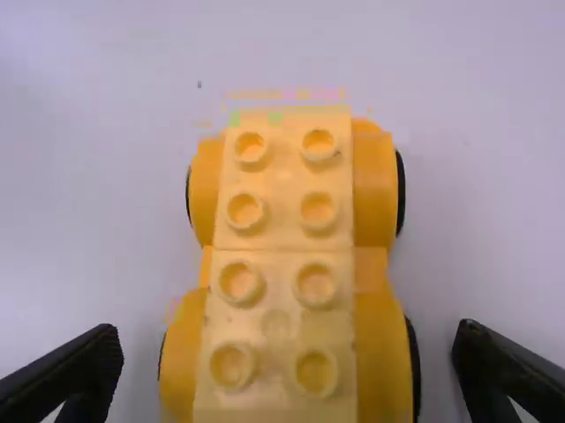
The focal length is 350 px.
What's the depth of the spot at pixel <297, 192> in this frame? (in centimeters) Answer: Approximately 7.7 cm.
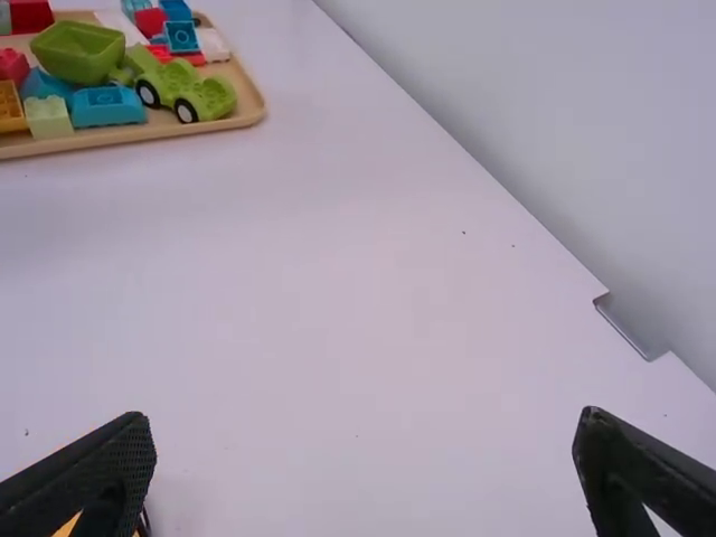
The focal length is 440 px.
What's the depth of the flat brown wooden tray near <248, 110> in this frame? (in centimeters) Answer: Approximately 47.0 cm.
